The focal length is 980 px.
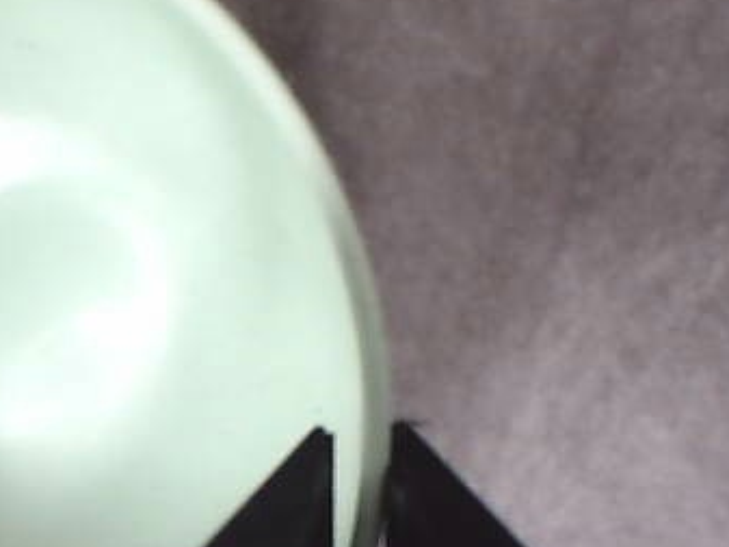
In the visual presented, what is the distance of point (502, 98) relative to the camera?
0.526 feet

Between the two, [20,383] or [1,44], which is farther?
[20,383]

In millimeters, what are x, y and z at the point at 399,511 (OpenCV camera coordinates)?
(4, 25, 104)

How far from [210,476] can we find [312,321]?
35 millimetres

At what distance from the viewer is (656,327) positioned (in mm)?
160

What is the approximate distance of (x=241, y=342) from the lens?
155 millimetres

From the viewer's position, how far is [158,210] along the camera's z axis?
160 mm

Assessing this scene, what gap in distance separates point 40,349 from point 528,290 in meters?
0.084

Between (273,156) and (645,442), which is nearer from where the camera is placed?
(273,156)

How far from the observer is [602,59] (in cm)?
15.7

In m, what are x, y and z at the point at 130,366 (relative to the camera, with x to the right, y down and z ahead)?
(-0.040, 0.016, 0.167)

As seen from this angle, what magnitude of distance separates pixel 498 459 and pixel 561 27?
7.2 cm

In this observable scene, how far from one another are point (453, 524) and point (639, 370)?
7.3cm

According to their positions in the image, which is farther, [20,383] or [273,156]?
[20,383]

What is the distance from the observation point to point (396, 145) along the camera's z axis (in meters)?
0.164

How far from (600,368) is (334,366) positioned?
0.051 meters

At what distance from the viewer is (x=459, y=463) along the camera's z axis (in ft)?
0.546

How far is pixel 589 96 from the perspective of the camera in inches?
6.22

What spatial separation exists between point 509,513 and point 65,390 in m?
0.078

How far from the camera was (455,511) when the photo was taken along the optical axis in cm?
10.1

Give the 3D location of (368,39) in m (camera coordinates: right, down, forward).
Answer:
(0.001, -0.039, 0.163)
